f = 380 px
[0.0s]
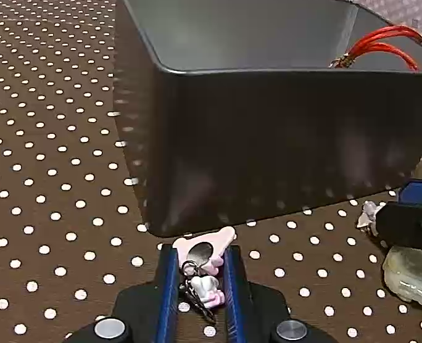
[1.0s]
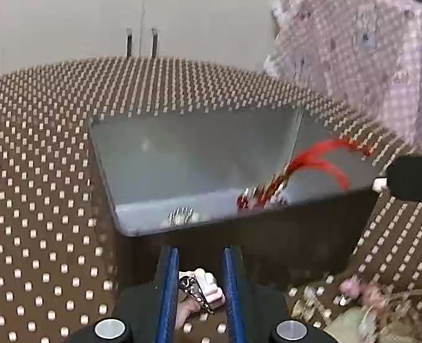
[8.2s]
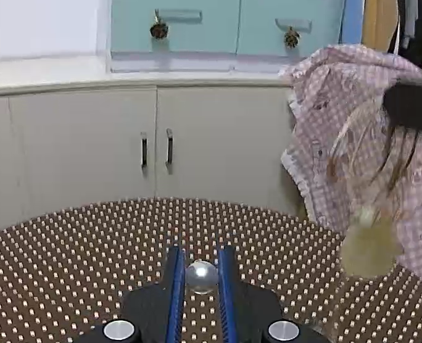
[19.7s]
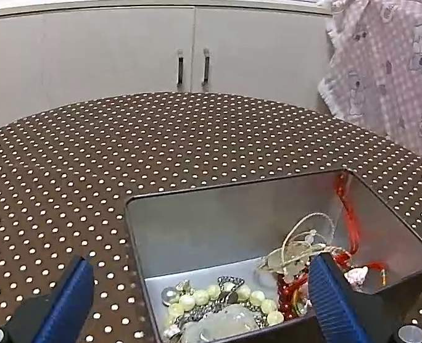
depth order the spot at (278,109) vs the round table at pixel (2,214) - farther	The spot at (278,109).
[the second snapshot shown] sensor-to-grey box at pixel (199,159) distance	24.4 cm.
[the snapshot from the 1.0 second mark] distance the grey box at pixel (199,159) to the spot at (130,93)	18.7 cm.
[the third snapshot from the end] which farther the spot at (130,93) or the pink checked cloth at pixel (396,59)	The pink checked cloth at pixel (396,59).
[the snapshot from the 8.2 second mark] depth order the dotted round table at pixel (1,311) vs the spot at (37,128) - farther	The spot at (37,128).
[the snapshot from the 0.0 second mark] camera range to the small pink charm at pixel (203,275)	12.3 cm.
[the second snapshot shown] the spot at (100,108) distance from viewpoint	36.0 cm.
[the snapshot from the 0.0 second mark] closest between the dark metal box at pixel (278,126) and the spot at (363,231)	The dark metal box at pixel (278,126).
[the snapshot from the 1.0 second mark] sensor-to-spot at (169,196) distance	25.2 cm.
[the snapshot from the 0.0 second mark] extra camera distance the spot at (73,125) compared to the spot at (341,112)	5.5 cm.
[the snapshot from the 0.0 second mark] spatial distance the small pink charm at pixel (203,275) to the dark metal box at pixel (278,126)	5.4 cm.
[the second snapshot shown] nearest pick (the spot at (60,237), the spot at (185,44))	The spot at (60,237).
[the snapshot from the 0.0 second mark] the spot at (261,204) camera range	14.6 cm.
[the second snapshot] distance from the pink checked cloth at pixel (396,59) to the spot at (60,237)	80.8 cm.
